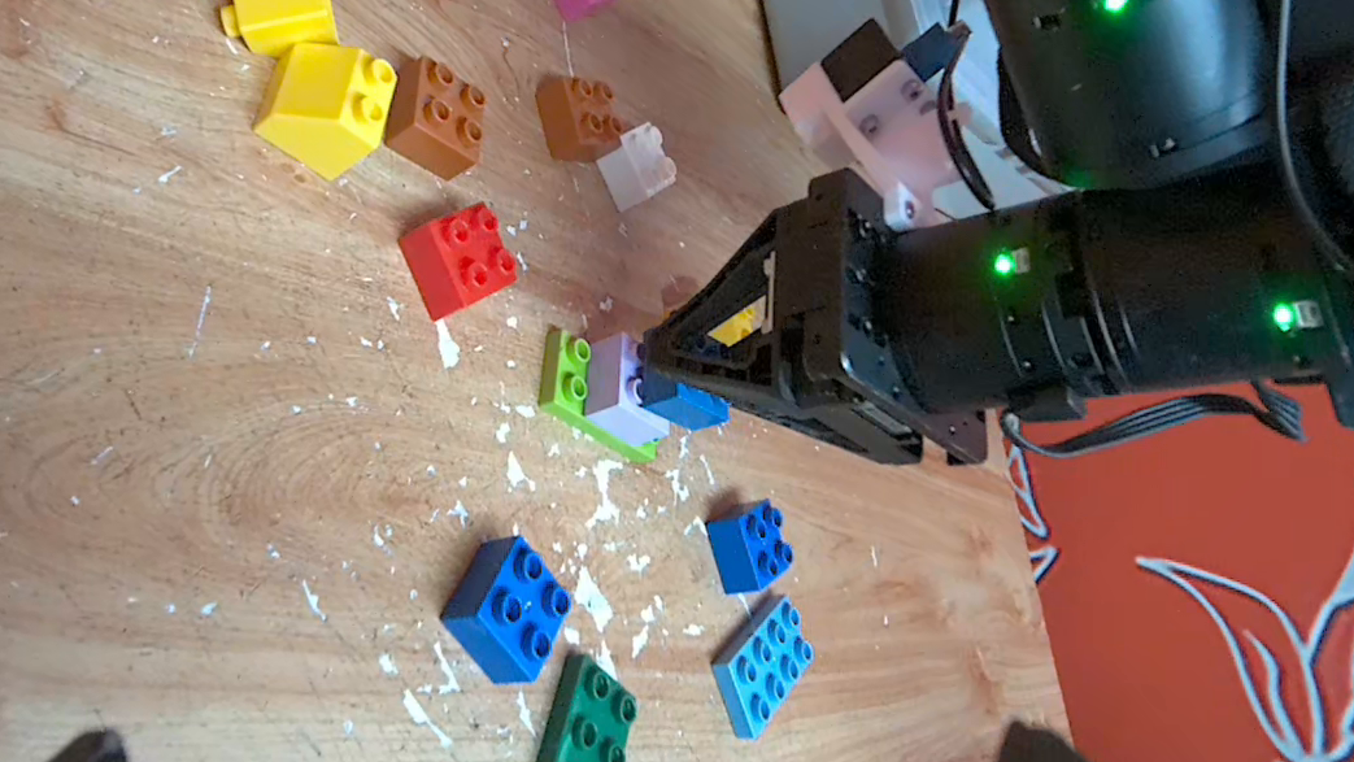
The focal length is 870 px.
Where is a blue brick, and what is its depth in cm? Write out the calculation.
Pixel: (504, 617)
Endpoints: (461, 583), (556, 639)
Apparent span = √((556 − 461)² + (639 − 583)²) = 110 px
Real span ≈ 3.6 cm
Depth = focal length × real span / apparent span = 870 × 3.6 / 110 = 28.5 cm
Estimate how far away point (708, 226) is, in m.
0.492
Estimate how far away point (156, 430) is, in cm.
24.0
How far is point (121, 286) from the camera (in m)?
0.244
